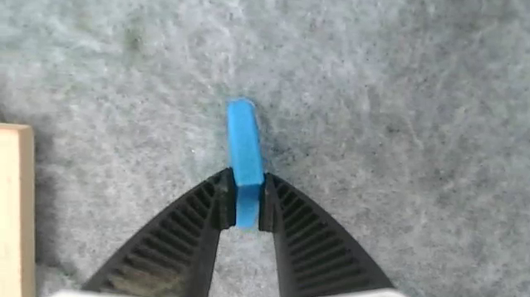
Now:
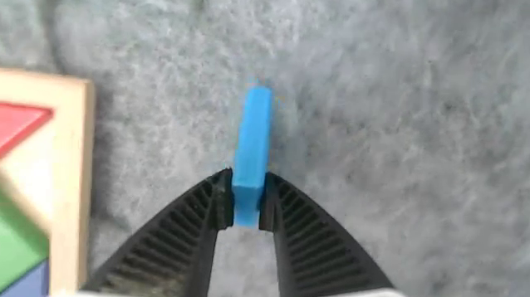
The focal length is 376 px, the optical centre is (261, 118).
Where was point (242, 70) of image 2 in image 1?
[182, 105]
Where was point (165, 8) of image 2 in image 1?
[98, 49]
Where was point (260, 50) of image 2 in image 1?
[198, 84]
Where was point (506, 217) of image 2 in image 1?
[465, 235]
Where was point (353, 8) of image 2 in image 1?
[286, 37]
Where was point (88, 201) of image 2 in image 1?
[32, 247]
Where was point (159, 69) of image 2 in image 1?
[97, 109]
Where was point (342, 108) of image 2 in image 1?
[286, 135]
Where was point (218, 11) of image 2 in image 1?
[153, 48]
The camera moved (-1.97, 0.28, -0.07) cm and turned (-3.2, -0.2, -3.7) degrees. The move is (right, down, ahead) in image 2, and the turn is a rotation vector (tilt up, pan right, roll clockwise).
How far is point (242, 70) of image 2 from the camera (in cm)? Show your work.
Match in image 1: (182, 105)
Lens distortion: small
With the camera's turn undone = (182, 105) rotated by (3.2, 0.2, 3.7) degrees = (185, 79)
Disparity in x = 185 - 242 = -57 px
Pixels from centre = 185 - 261 = -76 px
Depth = (focal length × move right - pixels from centre × move ahead) / disparity = (376 × (-1.97) - (-76) × (-0.07)) / (-57) = (-740.72 - 5.32) / (-57) = -746.04 / (-57) = 13.1 cm
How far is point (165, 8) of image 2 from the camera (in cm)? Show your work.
Match in image 1: (98, 49)
Lens distortion: small
With the camera's turn undone = (98, 49) rotated by (3.2, 0.2, 3.7) degrees = (103, 17)
Disparity in x = 103 - 165 = -62 px
Pixels from centre = 103 - 261 = -158 px
Depth = (focal length × move right - pixels from centre × move ahead) / disparity = (376 × (-1.97) - (-158) × (-0.07)) / (-62) = (-740.72 - 11.06) / (-62) = -751.78 / (-62) = 12.1 cm
